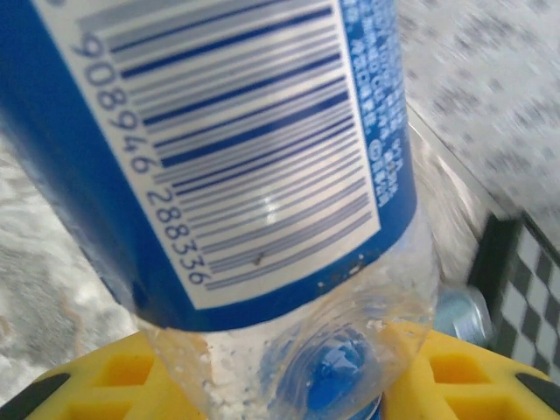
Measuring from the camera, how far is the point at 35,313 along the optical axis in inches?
8.30

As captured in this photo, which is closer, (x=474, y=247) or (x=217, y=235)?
(x=217, y=235)

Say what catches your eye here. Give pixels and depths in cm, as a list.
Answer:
- blue-labelled bottle [237, 149]: 4.6 cm

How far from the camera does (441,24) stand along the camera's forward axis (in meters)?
0.33

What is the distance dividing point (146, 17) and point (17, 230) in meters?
0.23

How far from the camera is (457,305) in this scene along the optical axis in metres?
0.33

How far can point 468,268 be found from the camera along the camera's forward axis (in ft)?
1.40

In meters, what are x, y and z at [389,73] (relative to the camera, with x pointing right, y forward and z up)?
(0.017, 0.056, 0.022)

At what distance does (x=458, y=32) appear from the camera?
331 millimetres

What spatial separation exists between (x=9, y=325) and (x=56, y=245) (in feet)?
0.17

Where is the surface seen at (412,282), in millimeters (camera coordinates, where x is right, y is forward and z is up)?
(25, 65, -14)

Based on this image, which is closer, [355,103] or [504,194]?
[355,103]

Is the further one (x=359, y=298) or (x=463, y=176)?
(x=463, y=176)

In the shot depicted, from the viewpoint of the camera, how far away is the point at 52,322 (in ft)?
0.70

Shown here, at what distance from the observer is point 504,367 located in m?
0.06

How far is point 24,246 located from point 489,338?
0.43 m

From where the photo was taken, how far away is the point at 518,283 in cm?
40.7

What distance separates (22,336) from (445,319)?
1.073 feet
